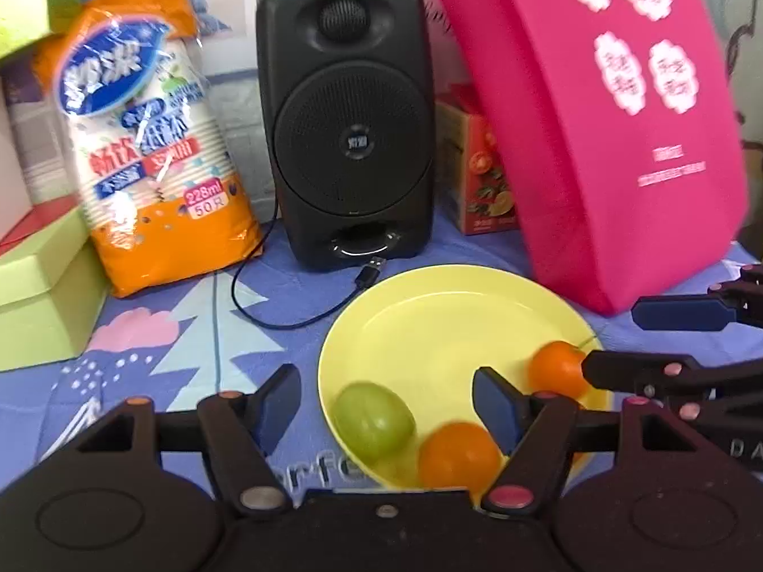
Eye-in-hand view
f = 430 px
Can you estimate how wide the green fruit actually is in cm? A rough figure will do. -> 4 centimeters.
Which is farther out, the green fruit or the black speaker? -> The black speaker.
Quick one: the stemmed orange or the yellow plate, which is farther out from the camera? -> The yellow plate.
